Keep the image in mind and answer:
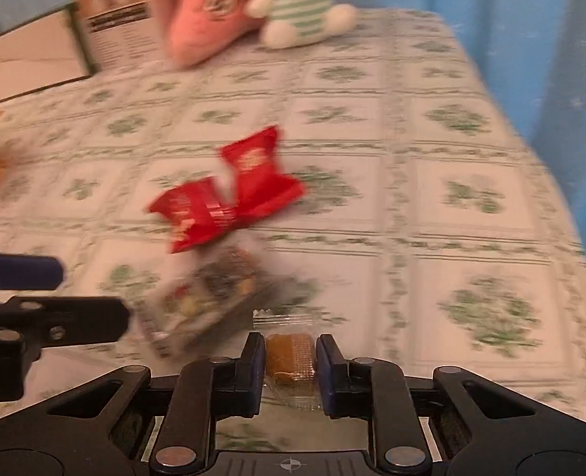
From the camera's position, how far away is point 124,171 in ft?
0.986

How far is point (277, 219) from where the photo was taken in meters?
0.239

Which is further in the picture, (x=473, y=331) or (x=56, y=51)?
(x=56, y=51)

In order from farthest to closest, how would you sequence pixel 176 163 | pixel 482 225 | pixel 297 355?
1. pixel 176 163
2. pixel 482 225
3. pixel 297 355

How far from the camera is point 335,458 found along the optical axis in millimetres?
56

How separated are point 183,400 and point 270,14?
1.440ft

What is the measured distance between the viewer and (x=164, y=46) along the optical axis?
0.479 meters

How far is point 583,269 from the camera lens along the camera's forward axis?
180 mm

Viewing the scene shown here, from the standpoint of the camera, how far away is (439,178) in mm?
245

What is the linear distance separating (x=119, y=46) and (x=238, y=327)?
0.497 meters

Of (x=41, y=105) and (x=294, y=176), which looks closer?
(x=294, y=176)

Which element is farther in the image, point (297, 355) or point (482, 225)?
point (482, 225)

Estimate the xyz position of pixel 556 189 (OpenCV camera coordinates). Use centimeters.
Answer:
(18.3, -3.5, 22.7)

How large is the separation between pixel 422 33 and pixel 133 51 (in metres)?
0.401

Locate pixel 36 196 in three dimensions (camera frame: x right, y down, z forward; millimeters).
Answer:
(-236, -40, 303)

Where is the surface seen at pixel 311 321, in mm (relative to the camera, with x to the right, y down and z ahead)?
(9, 41, 188)

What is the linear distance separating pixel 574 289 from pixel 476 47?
56.7 cm

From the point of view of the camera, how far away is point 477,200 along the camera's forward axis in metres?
0.228

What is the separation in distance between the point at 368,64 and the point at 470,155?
0.583 ft

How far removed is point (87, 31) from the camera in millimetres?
465

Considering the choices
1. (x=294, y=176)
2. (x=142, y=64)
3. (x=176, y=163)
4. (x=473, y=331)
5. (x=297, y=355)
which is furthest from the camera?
(x=142, y=64)

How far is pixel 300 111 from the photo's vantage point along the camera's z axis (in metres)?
0.321

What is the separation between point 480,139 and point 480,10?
44.5 centimetres
